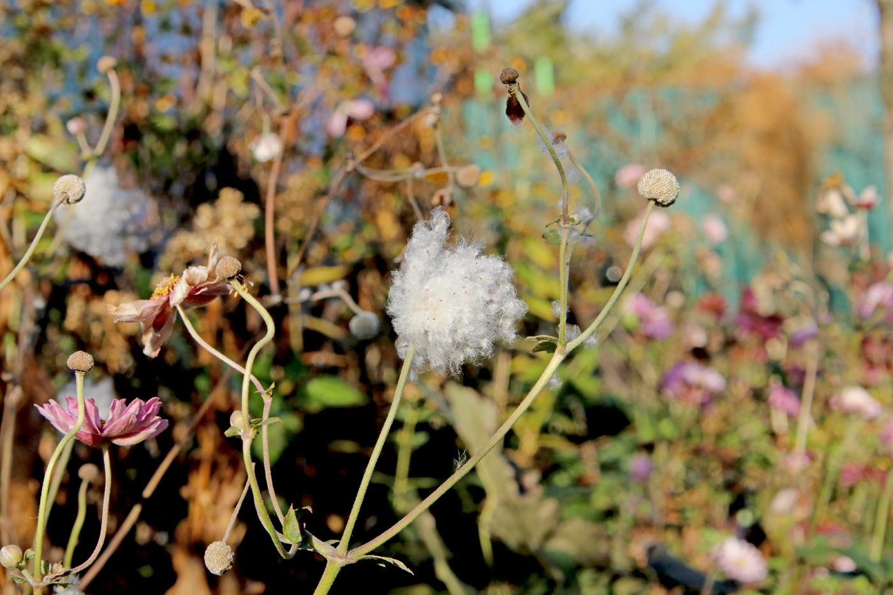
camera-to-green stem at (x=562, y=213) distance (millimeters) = 279
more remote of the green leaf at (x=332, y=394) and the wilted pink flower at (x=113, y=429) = green leaf
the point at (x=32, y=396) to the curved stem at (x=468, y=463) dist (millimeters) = 208
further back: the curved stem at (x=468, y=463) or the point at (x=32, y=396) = point at (x=32, y=396)
